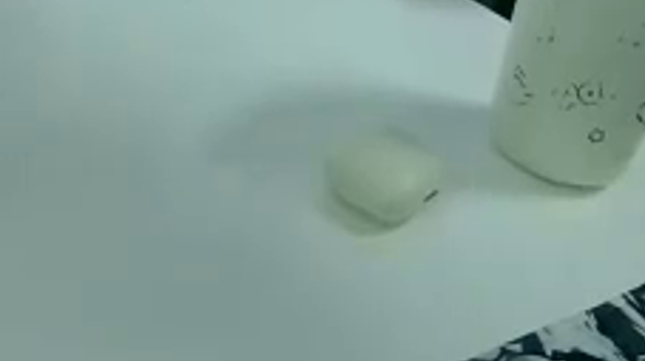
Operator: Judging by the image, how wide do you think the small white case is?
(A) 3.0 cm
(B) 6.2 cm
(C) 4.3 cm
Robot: C
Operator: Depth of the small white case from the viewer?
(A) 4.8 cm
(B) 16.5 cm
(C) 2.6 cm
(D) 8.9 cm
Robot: B
